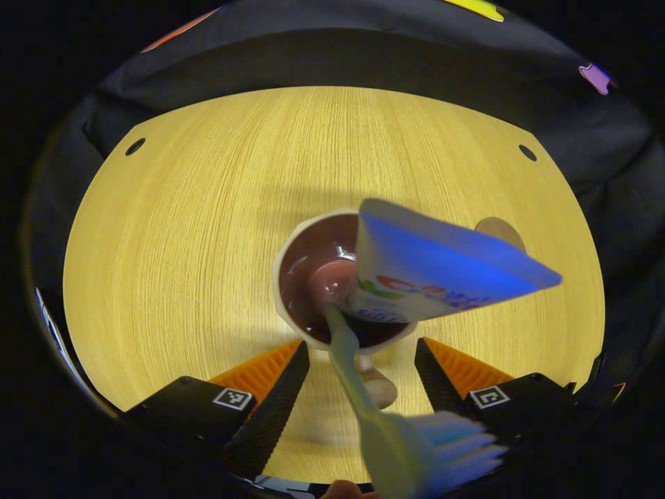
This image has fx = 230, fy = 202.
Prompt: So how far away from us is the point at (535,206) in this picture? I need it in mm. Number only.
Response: 232

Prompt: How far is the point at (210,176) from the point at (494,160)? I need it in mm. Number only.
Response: 414

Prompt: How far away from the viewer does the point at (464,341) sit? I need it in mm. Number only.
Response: 175

